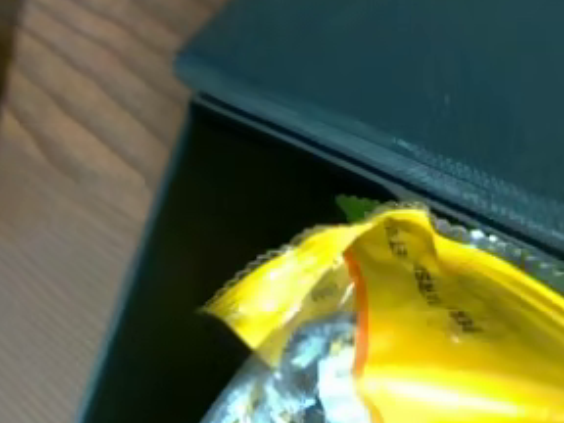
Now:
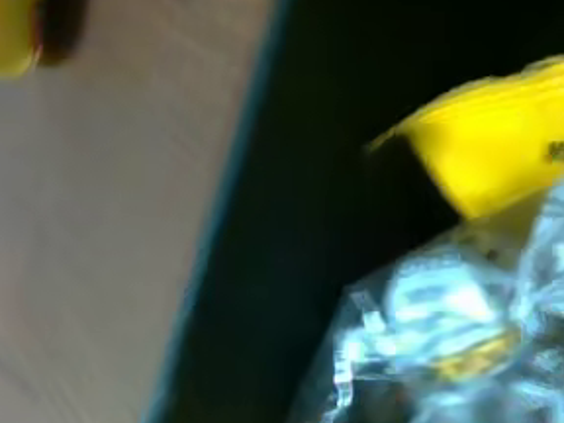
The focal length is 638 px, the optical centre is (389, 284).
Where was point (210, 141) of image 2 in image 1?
[95, 289]
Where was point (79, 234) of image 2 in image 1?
out of view
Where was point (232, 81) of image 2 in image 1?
[114, 241]
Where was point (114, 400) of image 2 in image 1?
out of view
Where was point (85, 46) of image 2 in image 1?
out of view
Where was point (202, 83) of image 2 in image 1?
[89, 241]
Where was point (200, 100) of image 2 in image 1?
[87, 255]
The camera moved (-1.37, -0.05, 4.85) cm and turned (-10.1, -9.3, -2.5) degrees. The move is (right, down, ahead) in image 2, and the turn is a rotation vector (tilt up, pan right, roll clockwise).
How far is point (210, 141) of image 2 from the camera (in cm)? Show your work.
Same point in image 1: (95, 289)
Lens distortion: small
With the camera's turn undone = (95, 289) rotated by (10.1, 9.3, 2.5) degrees = (212, 168)
Parallax in y = 168 - 141 = 27 px
Pixels from centre = 168 - 284 = -116 px
Depth = (focal length × move down - pixels from centre × move ahead) / parallax = (638 × (-0.05) - (-116) × 4.85) / 27 = (-31.9 - (-562.6)) / 27 = 530.7 / 27 = 19.7 cm
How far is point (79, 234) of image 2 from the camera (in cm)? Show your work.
Same point in image 1: out of view, so can't triangulate
Depth ≈ 24.3 cm
